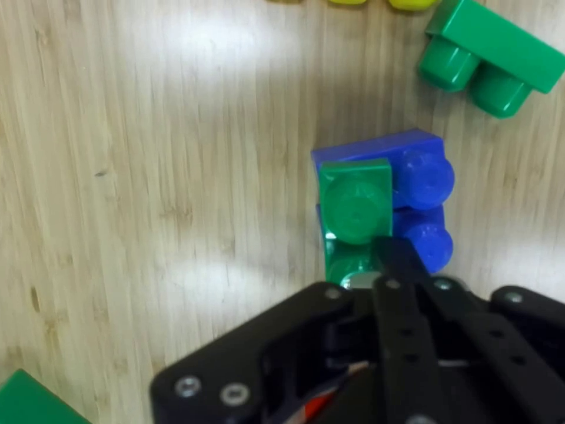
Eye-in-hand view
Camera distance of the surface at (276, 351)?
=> 9.7 centimeters or so.
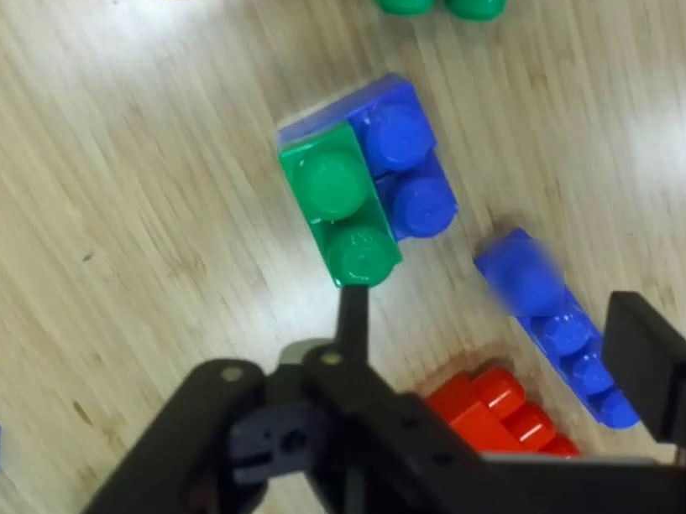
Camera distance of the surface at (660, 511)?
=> 8.4 centimeters or so.
